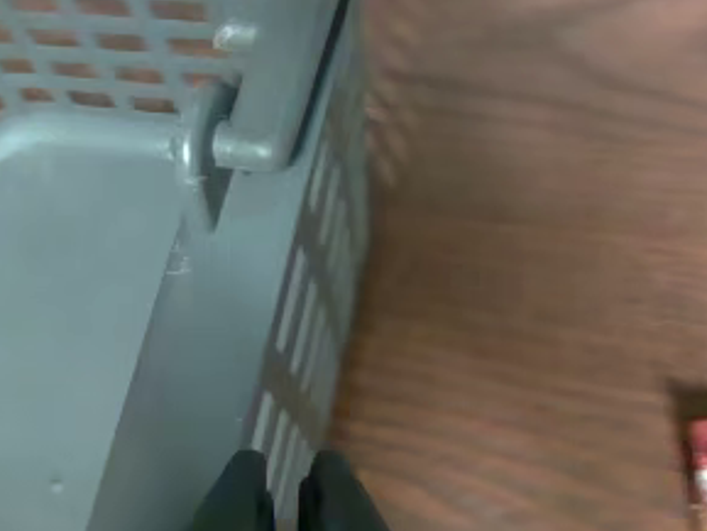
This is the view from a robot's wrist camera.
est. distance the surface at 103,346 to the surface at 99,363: 0.008 metres
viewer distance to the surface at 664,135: 0.398 metres
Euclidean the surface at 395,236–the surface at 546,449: 0.120 metres
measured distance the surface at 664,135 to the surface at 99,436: 0.302 metres
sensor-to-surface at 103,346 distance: 0.364 metres
